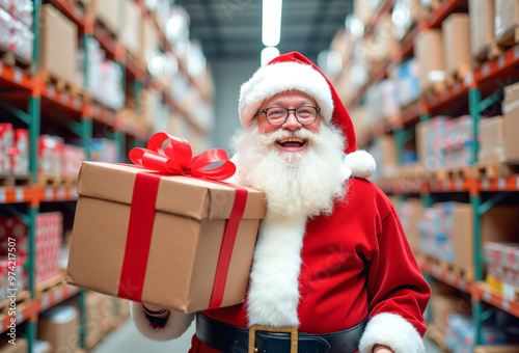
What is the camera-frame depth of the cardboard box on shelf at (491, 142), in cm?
291.6
